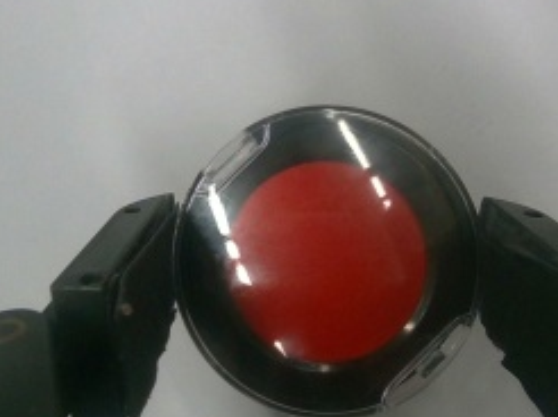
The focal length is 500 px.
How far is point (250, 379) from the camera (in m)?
0.08
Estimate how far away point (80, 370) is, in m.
0.07
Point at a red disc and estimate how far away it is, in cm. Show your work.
Position in the image: (327, 248)
Endpoints: (326, 162), (326, 361)
Size in pixels = 361 − 162 = 199 px
Actual size ≈ 3.3 cm
Distance from the camera = focal length × actual size ÷ size in pixels = 500 × 3.3 ÷ 199 = 8.3 cm
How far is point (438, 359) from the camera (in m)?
0.08
